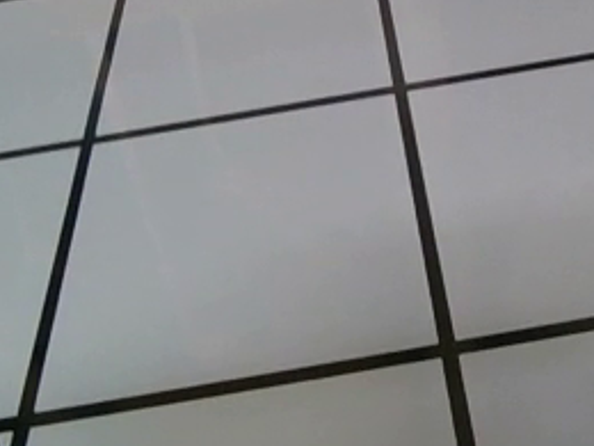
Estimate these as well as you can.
What's the depth of pixel [311, 193] in this frame (cm)?

25.9 cm

Estimate the distance that separates pixel [311, 193] and pixel [455, 399]. Answer in cm.

7.9 cm

Find the distance between pixel [247, 325] and the camera. Answer in cm.

23.1 cm

For this image, determine the depth of pixel [35, 440]. Answer in cm.

22.1 cm

Which is farther away in this picture, pixel [101, 85] or pixel [359, 380]?

pixel [101, 85]

